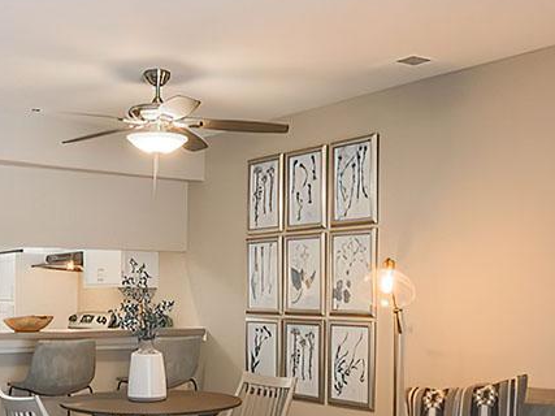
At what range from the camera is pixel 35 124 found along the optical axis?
18.0 feet

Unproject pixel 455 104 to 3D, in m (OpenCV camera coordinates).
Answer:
(0.89, -0.50, 4.52)

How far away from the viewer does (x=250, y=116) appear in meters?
5.64

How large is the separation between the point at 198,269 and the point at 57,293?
109cm

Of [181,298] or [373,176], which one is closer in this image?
[373,176]

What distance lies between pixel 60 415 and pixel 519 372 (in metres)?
2.94

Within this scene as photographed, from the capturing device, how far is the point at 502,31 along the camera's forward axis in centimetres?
387

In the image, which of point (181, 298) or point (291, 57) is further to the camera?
point (181, 298)

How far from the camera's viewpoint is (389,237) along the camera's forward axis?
15.8 ft

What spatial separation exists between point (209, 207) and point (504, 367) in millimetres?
2659

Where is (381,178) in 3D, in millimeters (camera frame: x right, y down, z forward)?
(568, -149, 4897)

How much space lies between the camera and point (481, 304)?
428cm

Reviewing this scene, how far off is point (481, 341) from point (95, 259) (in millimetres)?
3222

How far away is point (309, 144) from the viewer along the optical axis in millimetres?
5389

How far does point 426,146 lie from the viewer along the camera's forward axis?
4.66 m

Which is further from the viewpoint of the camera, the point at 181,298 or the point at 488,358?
the point at 181,298

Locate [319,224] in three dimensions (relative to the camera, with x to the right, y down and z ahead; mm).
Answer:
(243, 108, 5246)

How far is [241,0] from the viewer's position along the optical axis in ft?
11.3

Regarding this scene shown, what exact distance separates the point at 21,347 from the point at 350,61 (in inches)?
108

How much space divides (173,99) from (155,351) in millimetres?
1435

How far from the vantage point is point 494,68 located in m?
4.34
